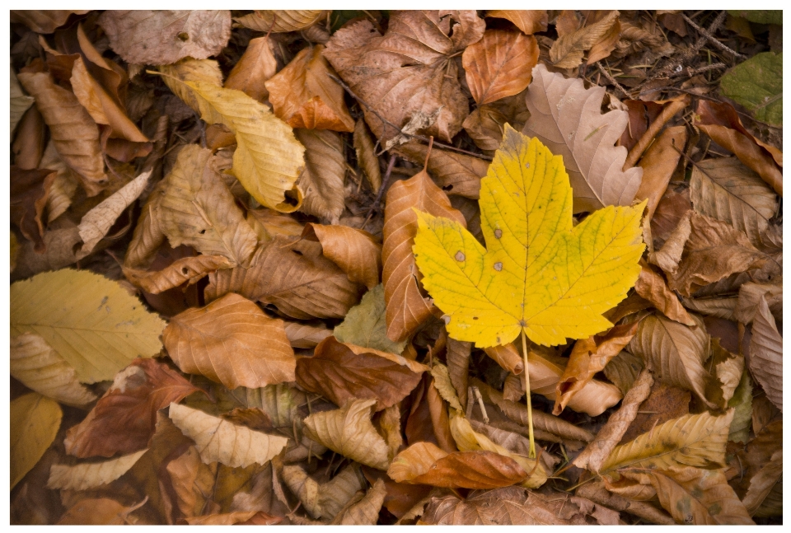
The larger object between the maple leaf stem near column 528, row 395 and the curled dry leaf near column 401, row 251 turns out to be the curled dry leaf.
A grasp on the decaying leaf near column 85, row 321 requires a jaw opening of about 2 inches.
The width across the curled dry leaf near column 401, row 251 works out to 2 inches.
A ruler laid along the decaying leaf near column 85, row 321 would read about 3 inches.
